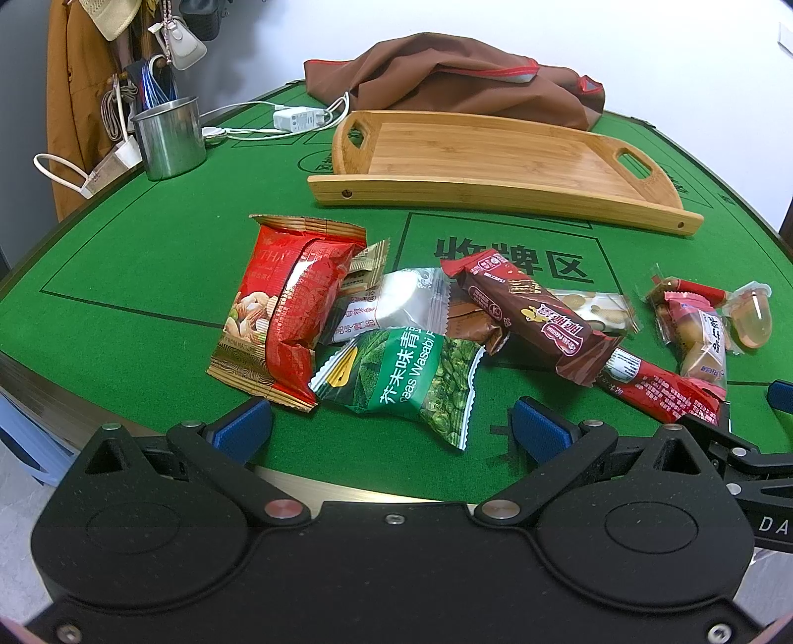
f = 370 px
Query: If a sideways scanning beam hits the wasabi pea packet @ (x=406, y=372) after the red nut packet @ (x=648, y=388), is it travelling toward the left or right?
Result: left
Query: To pan the camera from the wasabi pea packet @ (x=406, y=372) toward the red nut packet @ (x=648, y=388), which way should it turn, left or right?
Result: right
